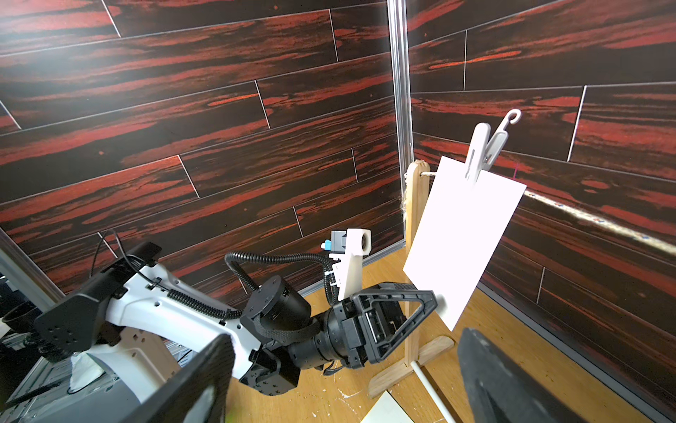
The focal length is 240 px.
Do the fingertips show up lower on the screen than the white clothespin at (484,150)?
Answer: yes
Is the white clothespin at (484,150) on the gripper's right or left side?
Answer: right
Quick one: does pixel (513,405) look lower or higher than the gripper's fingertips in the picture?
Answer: lower
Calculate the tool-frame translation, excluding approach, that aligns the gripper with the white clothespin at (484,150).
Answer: right by 5.1 in, up by 1.4 in
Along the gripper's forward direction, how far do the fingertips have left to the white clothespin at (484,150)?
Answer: 6.1 in
